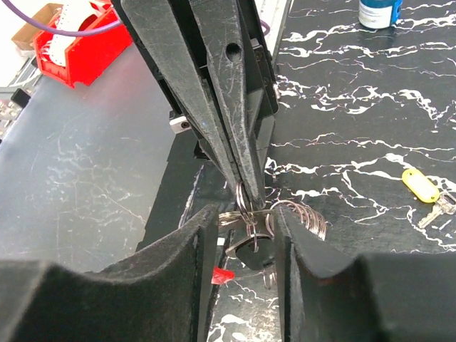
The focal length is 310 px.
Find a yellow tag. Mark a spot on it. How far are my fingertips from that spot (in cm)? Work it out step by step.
Where the fingertips would meet: pixel (244, 210), depth ≈ 14.9 cm
Yellow tag: pixel (418, 183), depth ≈ 35.6 cm
Ahead = object depth − fingertip depth = 35.6 − 14.9 = 20.7 cm
Right of the fingertips ≈ 19.1 cm
Down from the fingertips ≈ -0.7 cm
Distance = √(ahead² + right² + down²) = √(20.7² + 19.1² + (-0.7)²) = 28.2 cm
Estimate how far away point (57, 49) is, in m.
0.571
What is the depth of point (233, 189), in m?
0.159
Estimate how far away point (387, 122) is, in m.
0.412
